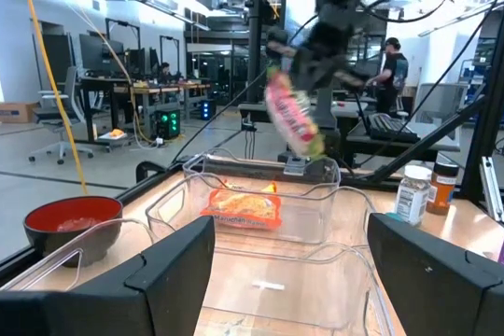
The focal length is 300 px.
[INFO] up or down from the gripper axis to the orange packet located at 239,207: down
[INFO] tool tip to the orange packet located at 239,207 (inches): 15.8
